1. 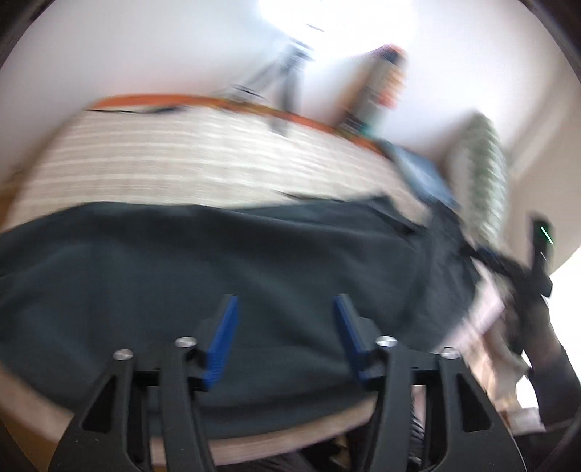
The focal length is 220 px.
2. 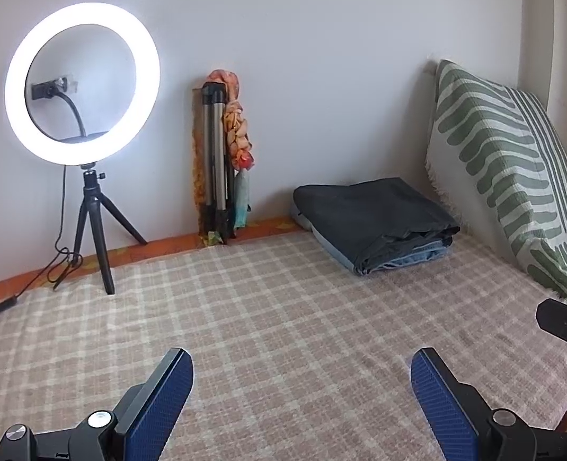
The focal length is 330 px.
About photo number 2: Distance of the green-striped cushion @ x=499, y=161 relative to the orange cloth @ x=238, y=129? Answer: around 56.2 cm
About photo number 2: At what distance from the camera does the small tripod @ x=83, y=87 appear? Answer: around 42.1 cm
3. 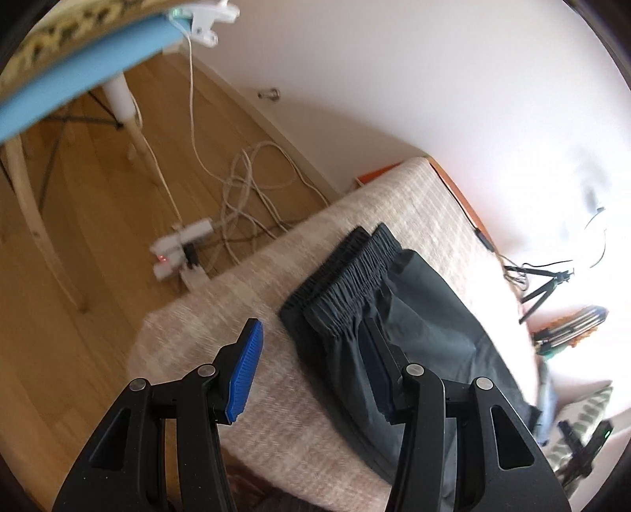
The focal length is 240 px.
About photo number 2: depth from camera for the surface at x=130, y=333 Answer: around 42.0 cm
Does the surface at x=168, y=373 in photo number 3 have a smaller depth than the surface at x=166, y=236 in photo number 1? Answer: yes
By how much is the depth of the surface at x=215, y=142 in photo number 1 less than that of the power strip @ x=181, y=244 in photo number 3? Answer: 9.0 cm
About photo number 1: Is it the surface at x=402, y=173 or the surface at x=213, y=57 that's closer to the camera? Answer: the surface at x=213, y=57
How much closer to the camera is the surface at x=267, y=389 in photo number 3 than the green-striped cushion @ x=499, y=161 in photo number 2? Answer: 48.4 cm
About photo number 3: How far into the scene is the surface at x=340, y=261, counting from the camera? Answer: around 17.0 cm
